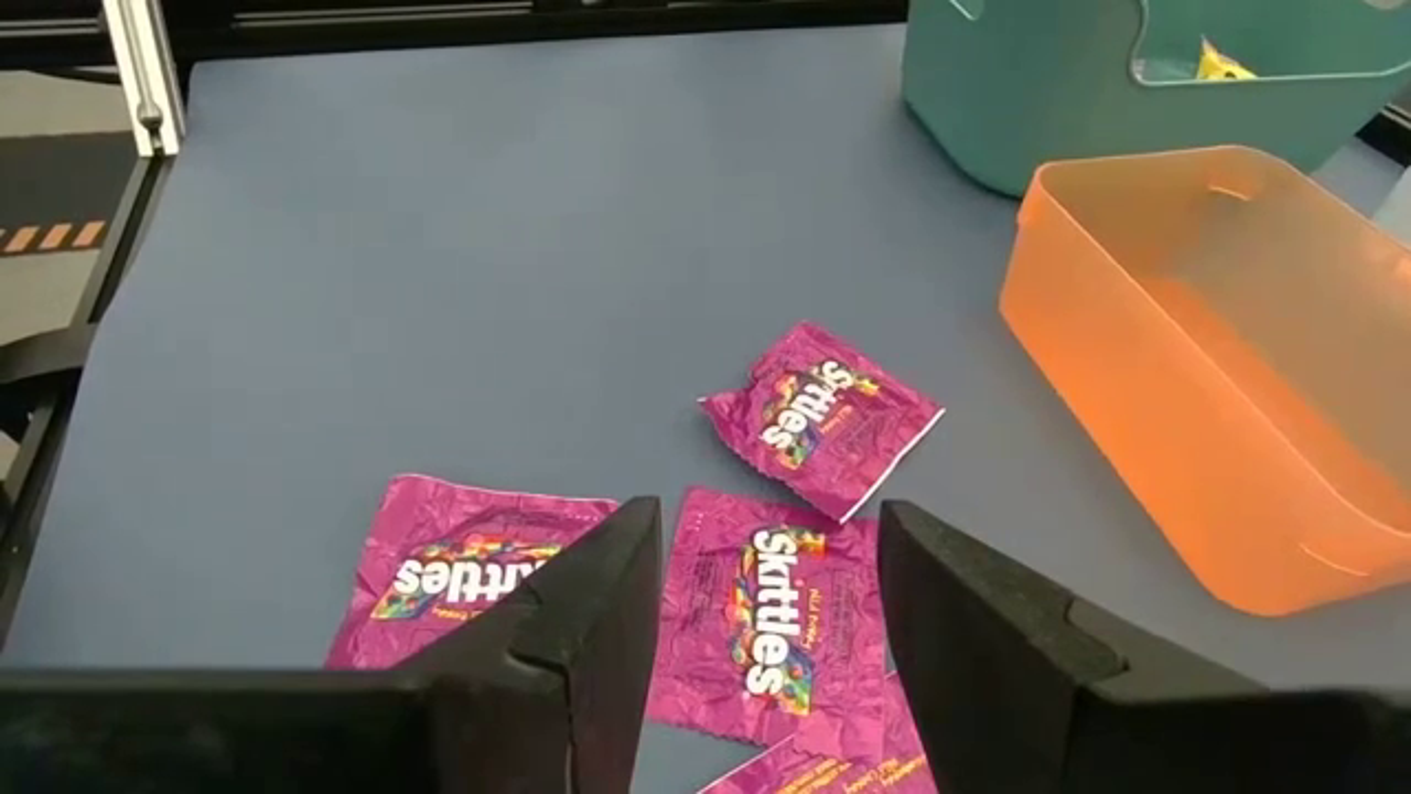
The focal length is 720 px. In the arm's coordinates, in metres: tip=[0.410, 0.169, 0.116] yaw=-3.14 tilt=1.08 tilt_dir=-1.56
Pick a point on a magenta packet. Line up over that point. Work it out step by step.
Magenta packet: at (825, 420)
Where the gripper would land: (755, 751)
Offset right in the image ≈ 0.031 m
Offset up in the image ≈ 0.118 m
Image right, in the arm's axes = (cos(yaw), sin(yaw)) = (cos(-3.14), sin(-3.14)) = (-1.000, -0.002)
Image up, in the arm's axes = (-sin(yaw), cos(yaw)) = (0.002, -1.000)
Move = offset right × image right + offset up × image up = 0.031 × (-1.000, -0.002) + 0.118 × (0.002, -1.000) = (-0.031, -0.118) m
New position = tip + move = (0.410, 0.169) + (-0.031, -0.118) = (0.379, 0.051) m
Length of the move = √((-0.031)² + (-0.118)²) = 0.122 m
Already lined up (within 0.02 m)? 0.122 ≥ 0.02, so no
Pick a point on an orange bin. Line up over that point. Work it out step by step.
Orange bin: at (1207, 296)
Where the gripper would land: (755, 751)
Offset right in the image ≈ 0.225 m
Offset up in the image ≈ 0.206 m
Image right, in the arm's axes = (cos(yaw), sin(yaw)) = (cos(-3.14), sin(-3.14)) = (-1.000, -0.002)
Image up, in the arm's axes = (-sin(yaw), cos(yaw)) = (0.002, -1.000)
Move = offset right × image right + offset up × image up = 0.225 × (-1.000, -0.002) + 0.206 × (0.002, -1.000) = (-0.225, -0.206) m
New position = tip + move = (0.410, 0.169) + (-0.225, -0.206) = (0.185, -0.037) m
Length of the move = √((-0.225)² + (-0.206)²) = 0.305 m
Already lined up (within 0.02 m)? 0.305 ≥ 0.02, so no
